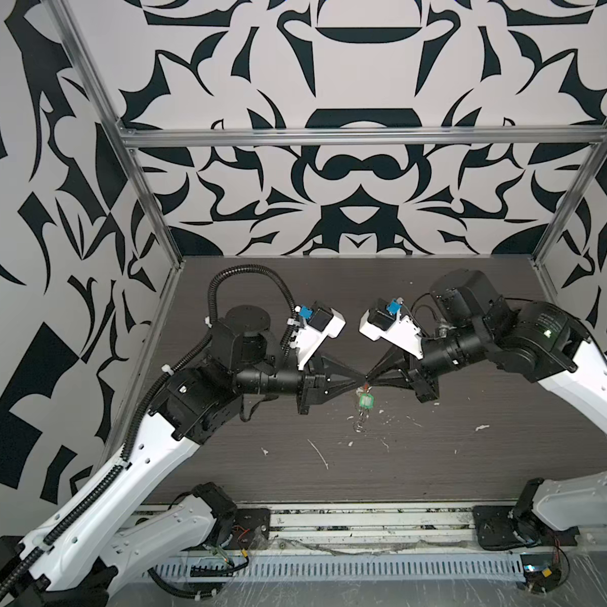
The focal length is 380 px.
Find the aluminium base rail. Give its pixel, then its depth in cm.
(297, 528), 76.3 cm
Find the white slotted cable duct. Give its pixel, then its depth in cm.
(323, 567), 71.3 cm
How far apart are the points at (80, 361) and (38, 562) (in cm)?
54.5
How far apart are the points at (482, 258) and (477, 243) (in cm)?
5.5
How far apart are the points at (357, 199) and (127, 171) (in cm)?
62.2
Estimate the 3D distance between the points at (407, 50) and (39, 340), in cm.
93.3
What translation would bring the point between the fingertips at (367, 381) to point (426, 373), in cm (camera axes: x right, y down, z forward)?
7.6, -2.4, -6.2
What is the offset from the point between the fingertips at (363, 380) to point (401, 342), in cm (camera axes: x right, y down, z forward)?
4.8, -6.5, -6.7
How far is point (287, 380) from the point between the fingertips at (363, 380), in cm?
12.1
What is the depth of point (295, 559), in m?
0.718
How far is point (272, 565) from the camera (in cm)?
71.4
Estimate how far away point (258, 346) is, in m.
0.487
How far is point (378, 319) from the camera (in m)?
0.497
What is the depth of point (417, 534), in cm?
74.8
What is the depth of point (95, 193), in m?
0.886
